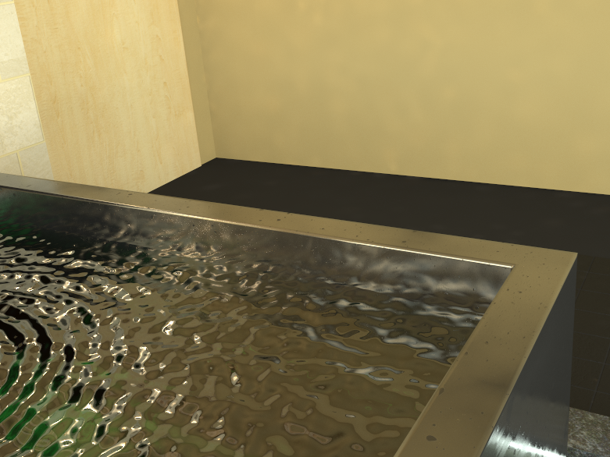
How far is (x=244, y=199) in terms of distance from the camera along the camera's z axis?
395cm

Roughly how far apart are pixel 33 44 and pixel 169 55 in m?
1.01

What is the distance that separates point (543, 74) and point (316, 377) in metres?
2.72

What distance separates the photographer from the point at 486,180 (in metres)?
3.84

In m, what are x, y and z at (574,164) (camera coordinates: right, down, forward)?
(1.37, -0.33, 3.57)

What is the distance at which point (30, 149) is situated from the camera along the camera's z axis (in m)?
3.04

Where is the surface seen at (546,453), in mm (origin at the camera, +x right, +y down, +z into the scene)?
(436, 407, 1294)

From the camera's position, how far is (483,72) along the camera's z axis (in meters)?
3.61

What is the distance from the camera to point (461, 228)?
331 cm

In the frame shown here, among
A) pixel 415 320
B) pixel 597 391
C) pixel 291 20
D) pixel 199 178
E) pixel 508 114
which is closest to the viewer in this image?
pixel 415 320

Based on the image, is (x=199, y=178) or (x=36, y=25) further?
(x=199, y=178)

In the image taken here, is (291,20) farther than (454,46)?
Yes

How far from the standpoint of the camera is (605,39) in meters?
3.27

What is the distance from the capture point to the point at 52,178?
3.17m

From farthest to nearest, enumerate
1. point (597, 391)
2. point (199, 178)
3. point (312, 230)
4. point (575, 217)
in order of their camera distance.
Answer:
point (199, 178), point (575, 217), point (597, 391), point (312, 230)

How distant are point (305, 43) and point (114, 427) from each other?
3.26 m

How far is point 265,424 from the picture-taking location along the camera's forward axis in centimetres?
113

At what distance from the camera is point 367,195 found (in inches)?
151

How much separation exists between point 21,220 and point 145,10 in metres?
2.28

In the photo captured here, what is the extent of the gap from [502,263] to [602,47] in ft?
7.86

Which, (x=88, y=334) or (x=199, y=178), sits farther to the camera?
(x=199, y=178)

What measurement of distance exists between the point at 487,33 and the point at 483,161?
69cm

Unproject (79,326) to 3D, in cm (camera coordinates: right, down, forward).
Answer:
(-48, 21, 148)
